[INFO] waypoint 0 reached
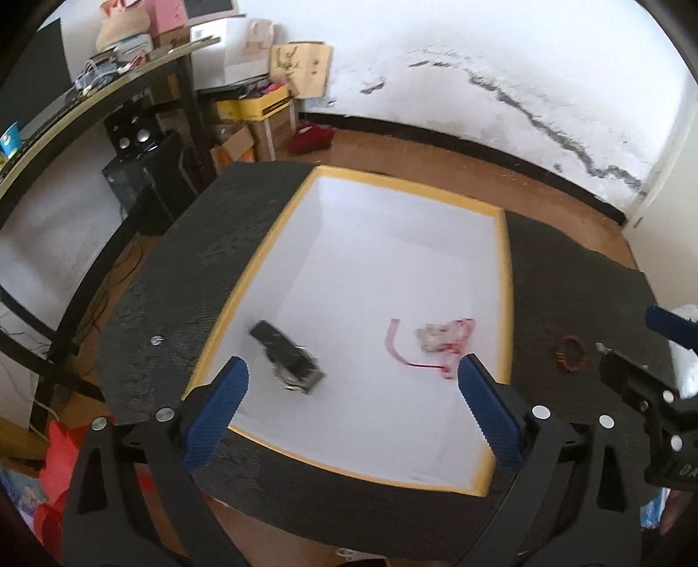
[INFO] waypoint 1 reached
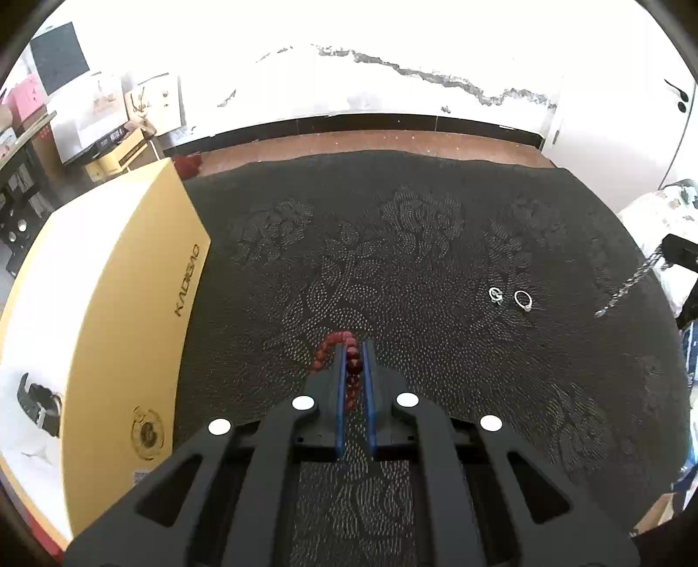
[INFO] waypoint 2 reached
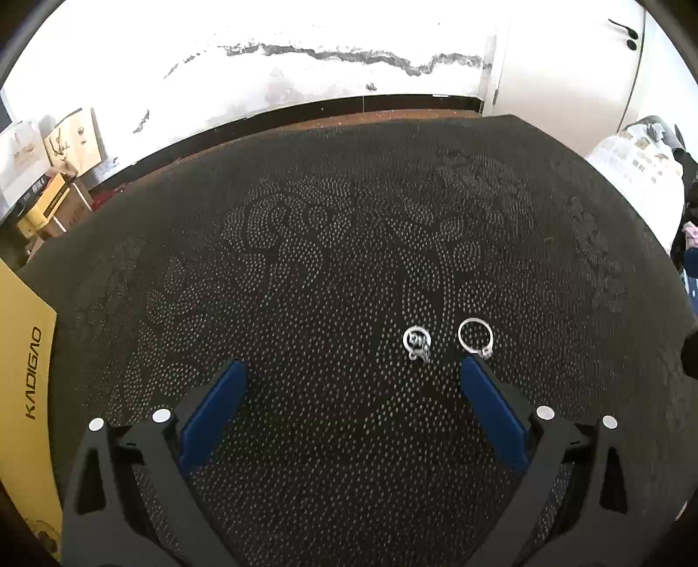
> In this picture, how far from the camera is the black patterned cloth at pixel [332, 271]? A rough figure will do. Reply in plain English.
The camera is 143 mm from the black patterned cloth at pixel [332, 271].
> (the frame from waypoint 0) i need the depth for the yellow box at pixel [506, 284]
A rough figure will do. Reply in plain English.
The depth is 229 mm.
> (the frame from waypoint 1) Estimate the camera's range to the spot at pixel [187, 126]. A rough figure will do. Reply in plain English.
Depth: 1161 mm.
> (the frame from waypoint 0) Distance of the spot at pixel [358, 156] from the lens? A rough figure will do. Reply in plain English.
Close to 1317 mm.
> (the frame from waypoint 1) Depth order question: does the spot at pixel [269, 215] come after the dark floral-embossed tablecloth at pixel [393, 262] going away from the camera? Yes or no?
yes
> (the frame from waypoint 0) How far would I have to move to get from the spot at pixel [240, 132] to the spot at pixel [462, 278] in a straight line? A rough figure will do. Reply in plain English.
Around 1090 mm, point to point.
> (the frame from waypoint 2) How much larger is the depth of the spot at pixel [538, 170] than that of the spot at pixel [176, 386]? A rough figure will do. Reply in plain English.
Around 101 mm deeper.
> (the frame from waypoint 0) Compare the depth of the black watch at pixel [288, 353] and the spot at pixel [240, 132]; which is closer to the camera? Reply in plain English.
Should be the black watch at pixel [288, 353].
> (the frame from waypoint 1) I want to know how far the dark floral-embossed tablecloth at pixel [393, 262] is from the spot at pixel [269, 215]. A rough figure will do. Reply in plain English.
Somewhere around 145 mm.
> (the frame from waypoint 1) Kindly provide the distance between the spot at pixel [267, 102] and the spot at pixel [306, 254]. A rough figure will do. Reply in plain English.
1372 mm or so.
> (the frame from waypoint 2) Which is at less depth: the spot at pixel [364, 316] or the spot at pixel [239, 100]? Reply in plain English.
It's the spot at pixel [364, 316].
